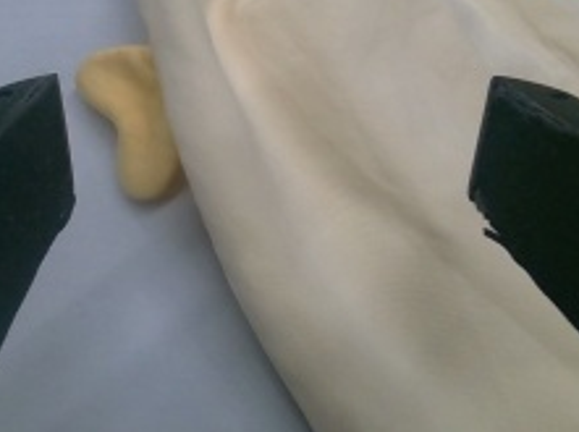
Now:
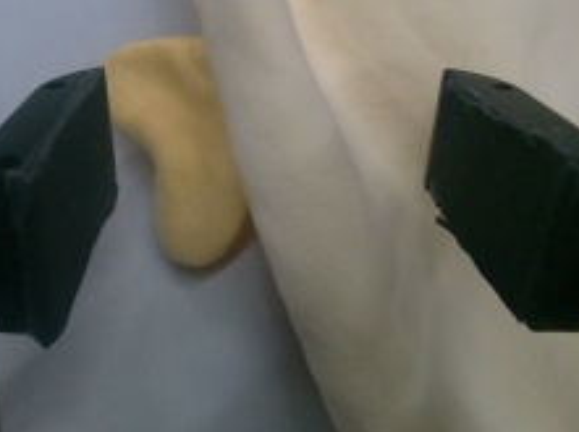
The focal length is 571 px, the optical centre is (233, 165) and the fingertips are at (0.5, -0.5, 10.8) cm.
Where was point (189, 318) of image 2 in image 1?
[142, 242]
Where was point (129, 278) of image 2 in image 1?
[98, 210]
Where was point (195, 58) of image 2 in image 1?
[145, 59]
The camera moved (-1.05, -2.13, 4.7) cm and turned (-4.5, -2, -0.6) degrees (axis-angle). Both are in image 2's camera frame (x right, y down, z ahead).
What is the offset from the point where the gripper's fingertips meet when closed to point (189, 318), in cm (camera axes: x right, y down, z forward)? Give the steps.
Match in image 1: (142, 242)
Lens distortion: small
Without the rotation = (142, 242) rotated by (4.5, 2, 0.6) degrees = (162, 196)
Disparity in y = 196 − 318 = -122 px
Pixels from centre = 196 − 165 = 31 px
Depth = (focal length × move down − pixels from centre × move ahead) / disparity = (571 × (-2.13) − 31 × 4.7) / (-122) = (-1216.23 − 145.7) / (-122) = -1361.93 / (-122) = 11.2 cm
Right of the camera = (x − centre x) × depth / focal length = (189 − 233) × 11.2 / 571 = -0.9 cm
Down from the camera = (y − centre y) × depth / focal length = (318 − 165) × 11.2 / 571 = 3.0 cm
From the fingertips = (right, down, depth) − fingertips = (-0.9, 3.0, 11.2) − (0.5, -0.5, 10.8) = (-1.4, 3.5, 0.4) cm
Between the fingers? no
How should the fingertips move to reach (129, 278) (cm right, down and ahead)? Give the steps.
Match in image 1: (98, 210)
Lens distortion: small
Without the rotation = (98, 210) rotated by (4.5, 2, 0.6) degrees = (119, 164)
Disparity in y = 164 − 278 = -114 px
Pixels from centre = 164 − 165 = -1 px
Depth = (focal length × move down − pixels from centre × move ahead) / disparity = (571 × (-2.13) − (-1) × 4.7) / (-114) = (-1216.23 − (-4.7)) / (-114) = -1211.53 / (-114) = 10.6 cm
Right of the camera = (x − centre x) × depth / focal length = (129 − 233) × 10.6 / 571 = -1.9 cm
Down from the camera = (y − centre y) × depth / focal length = (278 − 165) × 10.6 / 571 = 2.1 cm
From the fingertips = (right, down, depth) − fingertips = (-1.9, 2.1, 10.6) − (0.5, -0.5, 10.8) = (-2.4, 2.6, -0.2) cm
Between the fingers? no
